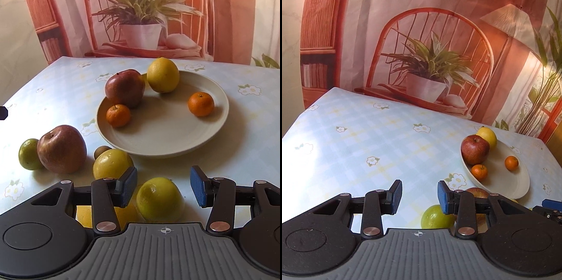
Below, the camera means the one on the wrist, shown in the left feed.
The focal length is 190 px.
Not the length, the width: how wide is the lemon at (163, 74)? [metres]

0.057m.

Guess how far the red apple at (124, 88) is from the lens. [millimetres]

276mm.

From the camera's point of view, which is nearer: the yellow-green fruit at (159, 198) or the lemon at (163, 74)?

The yellow-green fruit.

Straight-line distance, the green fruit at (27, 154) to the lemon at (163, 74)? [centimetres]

23.8cm.

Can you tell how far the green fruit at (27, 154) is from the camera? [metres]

0.220m.

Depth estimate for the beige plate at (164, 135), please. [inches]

10.4in.

